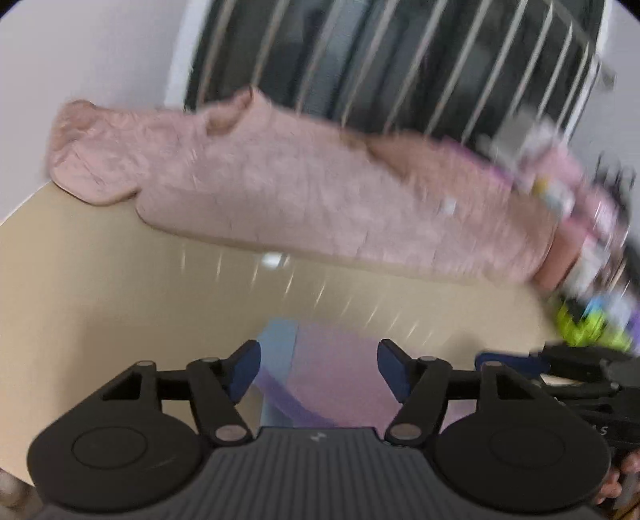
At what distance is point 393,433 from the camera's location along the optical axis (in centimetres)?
6.1

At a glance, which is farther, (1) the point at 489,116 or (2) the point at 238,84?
(1) the point at 489,116

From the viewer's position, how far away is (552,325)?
428 mm

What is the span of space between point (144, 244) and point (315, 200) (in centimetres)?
25.9

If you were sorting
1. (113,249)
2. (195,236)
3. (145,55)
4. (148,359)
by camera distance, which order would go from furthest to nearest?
(145,55)
(195,236)
(113,249)
(148,359)

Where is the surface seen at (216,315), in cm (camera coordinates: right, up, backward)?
(-8.3, -3.4, -23.1)

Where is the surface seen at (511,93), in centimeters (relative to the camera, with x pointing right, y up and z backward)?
(67.0, 62.9, -74.3)

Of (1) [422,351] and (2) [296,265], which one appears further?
(2) [296,265]

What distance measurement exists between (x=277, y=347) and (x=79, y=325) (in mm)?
160

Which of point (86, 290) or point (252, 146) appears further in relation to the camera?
point (252, 146)

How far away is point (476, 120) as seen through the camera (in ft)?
2.61

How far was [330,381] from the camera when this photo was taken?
0.21m

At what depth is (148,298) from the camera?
8.55 inches

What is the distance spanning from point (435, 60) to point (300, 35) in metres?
0.43

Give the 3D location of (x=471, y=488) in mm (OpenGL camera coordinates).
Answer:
(28, -40, -40)

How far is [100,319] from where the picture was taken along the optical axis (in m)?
0.18

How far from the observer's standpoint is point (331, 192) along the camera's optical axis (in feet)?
1.61

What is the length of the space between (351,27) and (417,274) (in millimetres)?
718

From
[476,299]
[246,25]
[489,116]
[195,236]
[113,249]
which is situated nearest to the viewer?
[113,249]

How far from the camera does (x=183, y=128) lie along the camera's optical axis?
0.50 metres

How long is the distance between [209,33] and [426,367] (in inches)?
36.61

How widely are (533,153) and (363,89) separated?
53.5 cm

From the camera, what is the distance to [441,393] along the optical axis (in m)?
0.07
